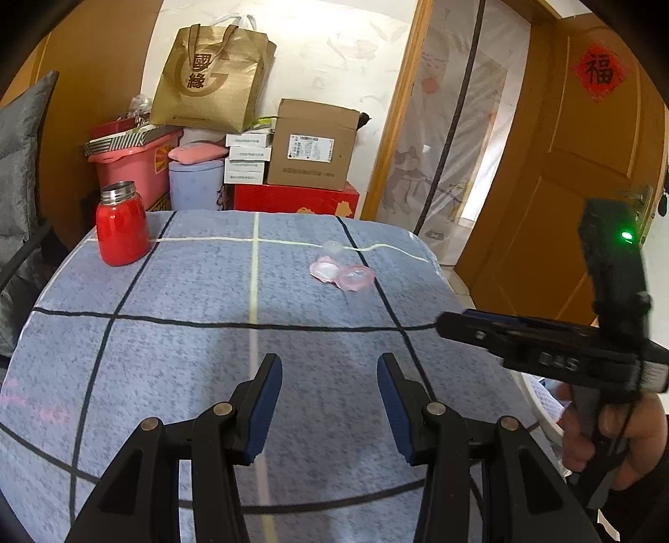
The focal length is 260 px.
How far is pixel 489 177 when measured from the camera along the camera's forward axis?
1.222 m

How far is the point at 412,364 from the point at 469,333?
10.5 cm

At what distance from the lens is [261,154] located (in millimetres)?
631

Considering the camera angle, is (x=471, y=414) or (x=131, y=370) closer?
(x=131, y=370)

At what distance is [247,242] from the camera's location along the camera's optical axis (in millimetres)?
353

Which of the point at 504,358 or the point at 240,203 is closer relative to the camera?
the point at 504,358

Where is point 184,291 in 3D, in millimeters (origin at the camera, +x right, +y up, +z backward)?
(-163, 1, -252)

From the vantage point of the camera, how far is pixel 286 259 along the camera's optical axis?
13.30 inches

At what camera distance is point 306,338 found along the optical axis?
0.242 meters

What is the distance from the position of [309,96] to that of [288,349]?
2.808 feet

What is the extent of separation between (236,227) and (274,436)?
0.324 meters

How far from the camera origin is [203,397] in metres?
0.169

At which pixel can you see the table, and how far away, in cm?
(209, 376), 18.6 cm

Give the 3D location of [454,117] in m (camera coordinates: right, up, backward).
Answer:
(0.630, 0.894, -0.985)

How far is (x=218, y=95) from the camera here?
468mm

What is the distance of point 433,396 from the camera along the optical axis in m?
0.214

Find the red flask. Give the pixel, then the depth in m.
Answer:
(121, 230), 0.240 m

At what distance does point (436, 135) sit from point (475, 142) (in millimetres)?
261

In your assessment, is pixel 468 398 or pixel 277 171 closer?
pixel 468 398
